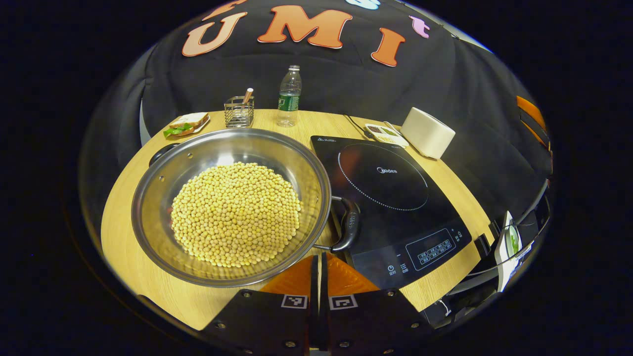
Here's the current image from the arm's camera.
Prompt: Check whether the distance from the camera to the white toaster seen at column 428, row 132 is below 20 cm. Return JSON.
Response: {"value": false}

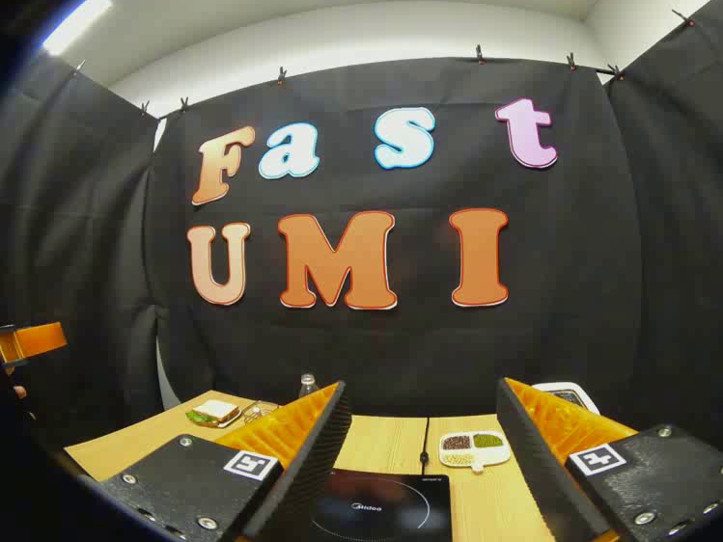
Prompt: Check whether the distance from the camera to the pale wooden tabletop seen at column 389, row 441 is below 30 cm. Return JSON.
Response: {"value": false}

